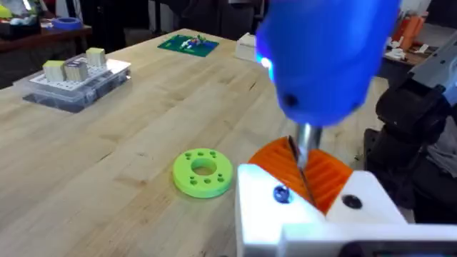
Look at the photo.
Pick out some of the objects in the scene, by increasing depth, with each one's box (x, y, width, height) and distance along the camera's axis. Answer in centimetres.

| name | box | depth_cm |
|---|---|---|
| blue electric screwdriver | [256, 0, 143, 171] | 8.4 |
| lime green ring | [173, 148, 60, 50] | 35.3 |
| clear plastic organizer box | [14, 54, 117, 59] | 48.0 |
| small yellow-topped block | [43, 60, 23, 22] | 48.9 |
| small yellow-topped block | [86, 48, 20, 18] | 56.7 |
| white box | [235, 33, 21, 29] | 82.7 |
| blue tape roll | [51, 17, 32, 14] | 128.5 |

